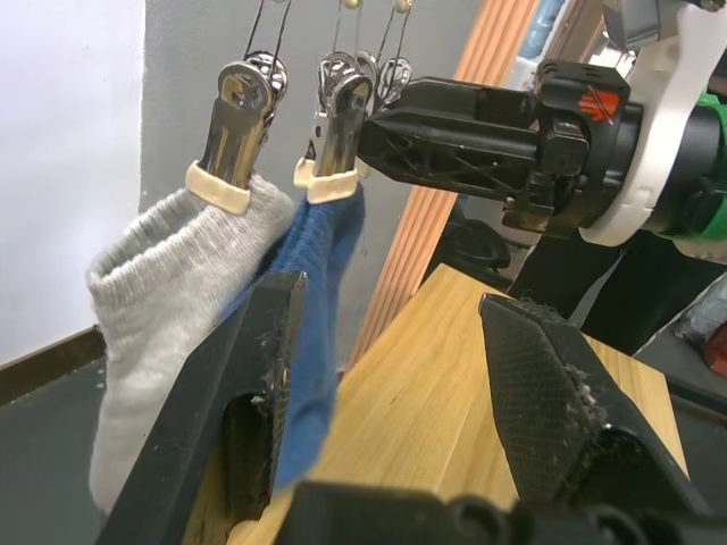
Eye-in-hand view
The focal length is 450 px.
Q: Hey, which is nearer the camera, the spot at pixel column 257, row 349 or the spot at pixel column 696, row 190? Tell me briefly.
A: Closer: the spot at pixel column 257, row 349
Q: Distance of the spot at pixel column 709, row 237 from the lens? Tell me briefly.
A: Around 13.7 cm.
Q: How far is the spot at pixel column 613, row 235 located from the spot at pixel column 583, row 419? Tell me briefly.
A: Best guess: 10.5 cm.
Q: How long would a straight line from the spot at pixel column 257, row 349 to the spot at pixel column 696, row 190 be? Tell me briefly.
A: About 14.1 cm, straight-line.
